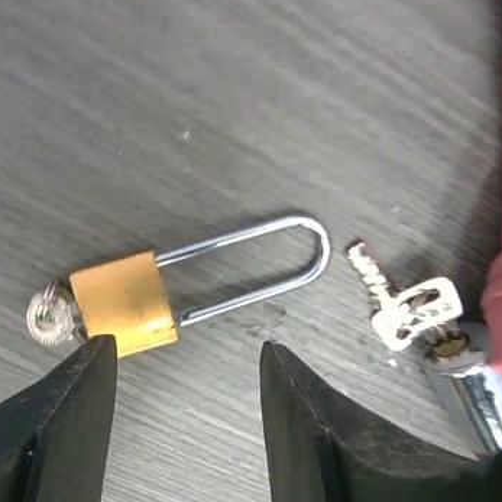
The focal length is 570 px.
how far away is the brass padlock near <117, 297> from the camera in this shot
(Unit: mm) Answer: 166 millimeters.
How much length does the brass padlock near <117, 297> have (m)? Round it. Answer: 0.10 meters.
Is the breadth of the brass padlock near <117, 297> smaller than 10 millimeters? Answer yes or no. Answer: No.
